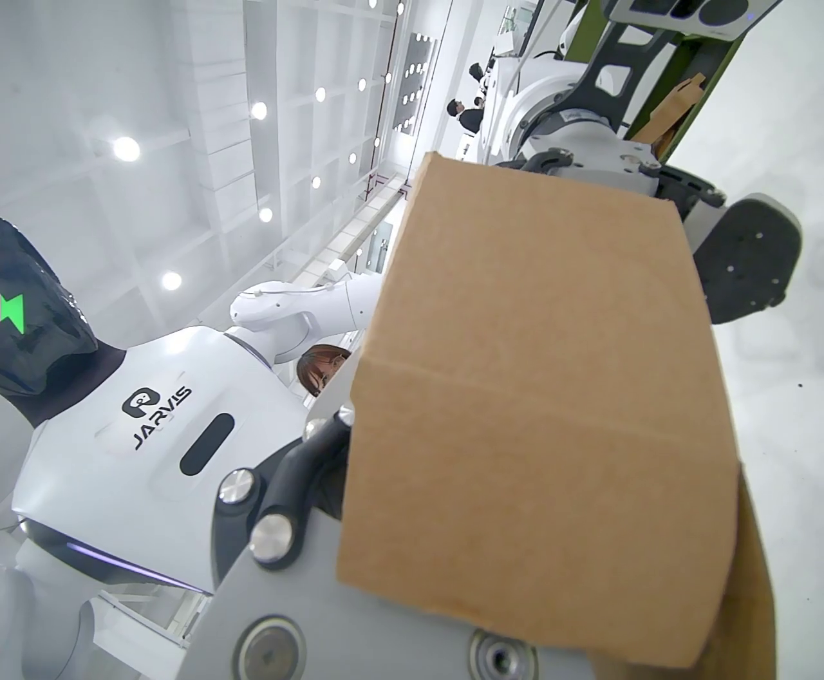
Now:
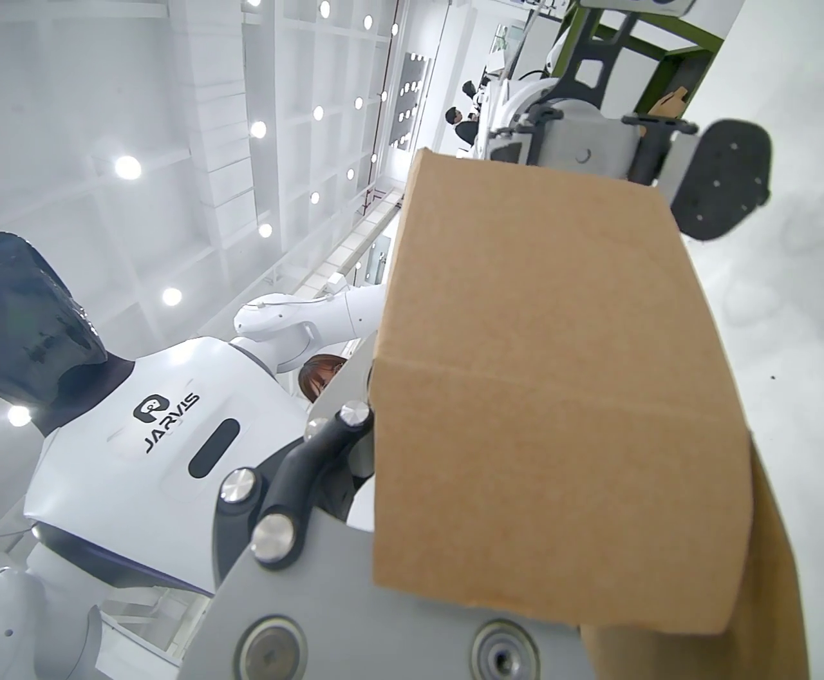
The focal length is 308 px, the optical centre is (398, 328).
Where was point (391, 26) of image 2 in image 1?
[396, 5]
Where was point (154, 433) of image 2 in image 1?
[144, 428]
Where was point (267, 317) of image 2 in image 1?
[264, 306]
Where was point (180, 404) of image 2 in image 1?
[171, 398]
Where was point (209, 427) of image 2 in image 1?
[202, 422]
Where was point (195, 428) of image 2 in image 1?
[187, 423]
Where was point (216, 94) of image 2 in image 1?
[216, 73]
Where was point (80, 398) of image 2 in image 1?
[69, 389]
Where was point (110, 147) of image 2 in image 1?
[108, 127]
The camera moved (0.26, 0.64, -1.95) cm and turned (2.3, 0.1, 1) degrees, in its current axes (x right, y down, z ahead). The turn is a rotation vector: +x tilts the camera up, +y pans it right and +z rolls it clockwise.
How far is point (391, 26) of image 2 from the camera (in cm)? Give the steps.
Same point in image 1: (396, 5)
Lens distortion: too large to triangulate
Depth: about 564.1 cm
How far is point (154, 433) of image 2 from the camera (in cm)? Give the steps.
Same point in image 1: (144, 428)
Lens distortion: small
Corrected for the turn = (144, 428) rotated by (-2.3, -0.1, -1) degrees = (141, 447)
Parallax in y = 447 - 433 = 14 px
Pixels from centre = 447 - 328 = 119 px
Depth = (focal length * move down - pixels from centre * move ahead) / parallax = (308 * 0.64 - 119 * (-1.95)) / 14 = (197.12 - (-232.05)) / 14 = 429.17 / 14 = 30.7 cm
